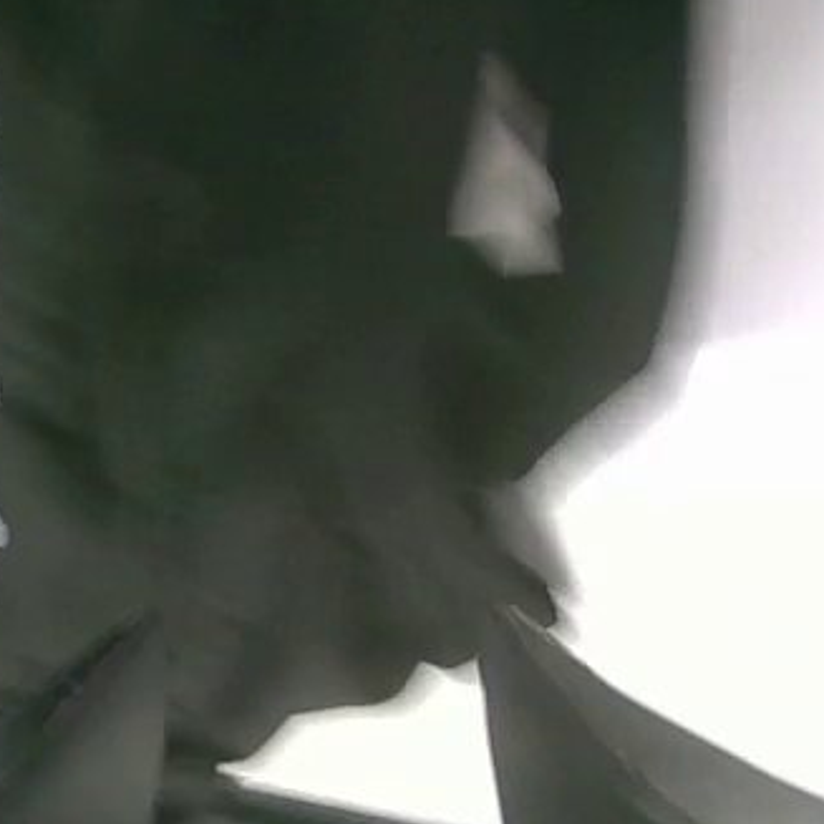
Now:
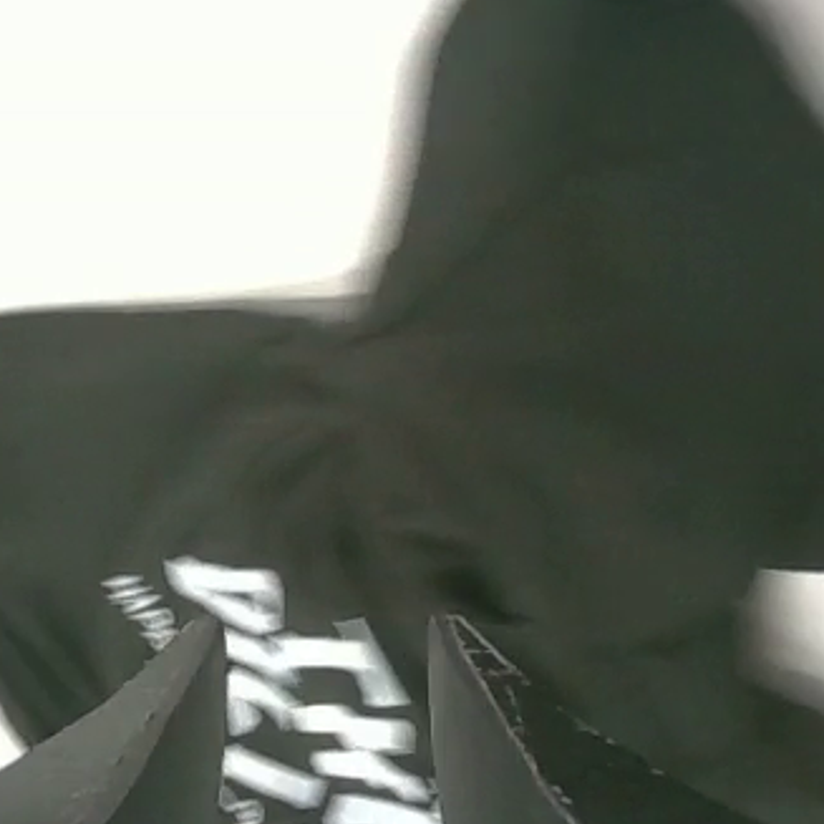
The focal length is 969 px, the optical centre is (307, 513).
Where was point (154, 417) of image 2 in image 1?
out of view
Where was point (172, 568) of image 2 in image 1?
out of view
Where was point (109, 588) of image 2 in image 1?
out of view
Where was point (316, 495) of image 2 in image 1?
out of view
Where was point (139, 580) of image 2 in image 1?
out of view
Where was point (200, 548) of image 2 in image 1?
out of view
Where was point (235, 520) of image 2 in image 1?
out of view
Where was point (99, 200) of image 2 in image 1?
out of view
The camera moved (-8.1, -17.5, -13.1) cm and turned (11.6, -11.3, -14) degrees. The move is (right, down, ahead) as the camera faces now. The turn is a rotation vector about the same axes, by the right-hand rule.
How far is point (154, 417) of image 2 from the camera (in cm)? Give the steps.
In image 1: out of view, so can't triangulate
Depth by eye ≈ 35.0 cm
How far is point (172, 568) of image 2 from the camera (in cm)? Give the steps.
In image 1: out of view, so can't triangulate
Depth by eye ≈ 37.9 cm
